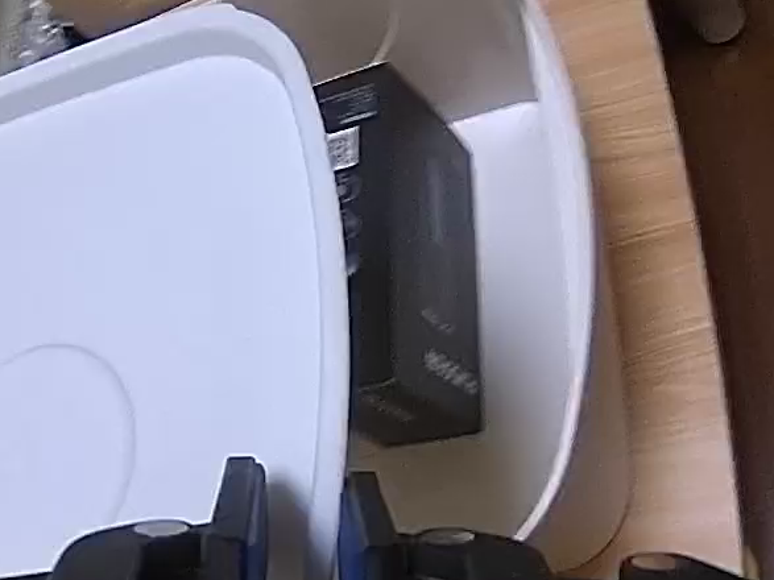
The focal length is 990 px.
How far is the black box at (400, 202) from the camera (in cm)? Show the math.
Physical size ≈ 14.7 cm
Edge pixels: (386, 62), (426, 442)
Size in pixels = √((426 - 386)² + (442 - 62)²) = 382 px
Distance from the camera = focal length × physical size / size in pixels = 990 × 14.7 / 382 = 38.1 cm
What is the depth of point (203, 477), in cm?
15.9
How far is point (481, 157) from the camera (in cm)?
42.4
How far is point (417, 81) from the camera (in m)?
0.419
